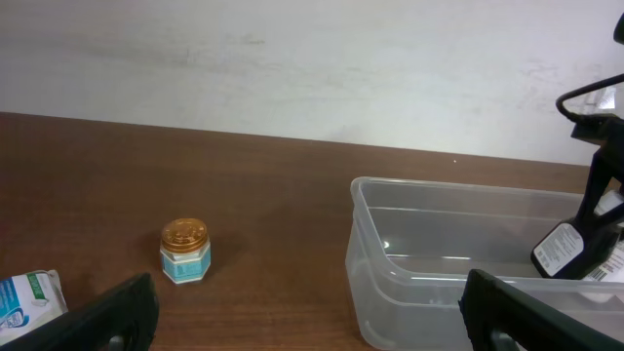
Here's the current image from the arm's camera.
Give the distance from the end effector fingertips to the jar located at x=185, y=242. Report lengths in millimeters. Number only. 213
How far is the fingertip position from the container located at x=436, y=229 in millimeters? Number only. 290
